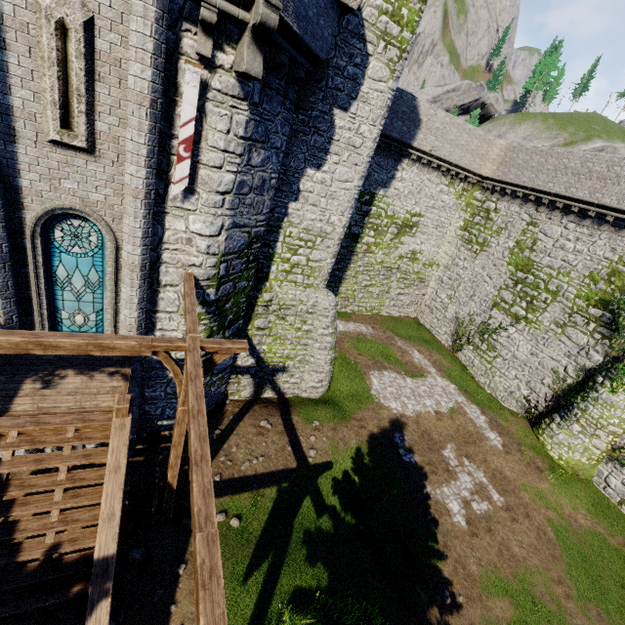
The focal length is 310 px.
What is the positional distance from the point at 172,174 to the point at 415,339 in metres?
22.4

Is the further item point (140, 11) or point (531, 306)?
point (531, 306)

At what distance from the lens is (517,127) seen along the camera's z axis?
55.5 metres

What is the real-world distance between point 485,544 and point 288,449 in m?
9.14

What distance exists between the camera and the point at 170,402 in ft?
39.1

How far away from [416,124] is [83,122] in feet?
66.6

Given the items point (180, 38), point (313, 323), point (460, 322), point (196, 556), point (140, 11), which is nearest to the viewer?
point (196, 556)

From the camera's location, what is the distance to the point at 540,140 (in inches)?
2096

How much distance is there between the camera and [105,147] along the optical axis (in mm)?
7238

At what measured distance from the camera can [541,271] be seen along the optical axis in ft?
69.4

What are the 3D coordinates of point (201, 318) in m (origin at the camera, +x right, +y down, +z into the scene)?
(-3.75, 0.21, 10.57)

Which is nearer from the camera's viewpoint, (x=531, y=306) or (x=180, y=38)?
(x=180, y=38)

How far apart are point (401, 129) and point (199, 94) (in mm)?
17344

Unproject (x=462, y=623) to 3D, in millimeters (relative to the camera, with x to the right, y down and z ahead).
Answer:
(5014, 10404, 10453)

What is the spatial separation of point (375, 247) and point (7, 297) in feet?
73.7

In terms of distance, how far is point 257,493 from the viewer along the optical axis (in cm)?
1137

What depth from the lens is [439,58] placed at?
7006 cm

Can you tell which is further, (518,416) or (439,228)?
(439,228)

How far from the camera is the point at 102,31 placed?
6.26m

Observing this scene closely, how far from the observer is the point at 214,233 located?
9.22m

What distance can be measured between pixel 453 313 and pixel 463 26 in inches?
3294

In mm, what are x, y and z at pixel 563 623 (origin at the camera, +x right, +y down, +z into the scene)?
(9310, 11516, 11570)

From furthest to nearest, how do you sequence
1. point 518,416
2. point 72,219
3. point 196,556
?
point 518,416
point 72,219
point 196,556
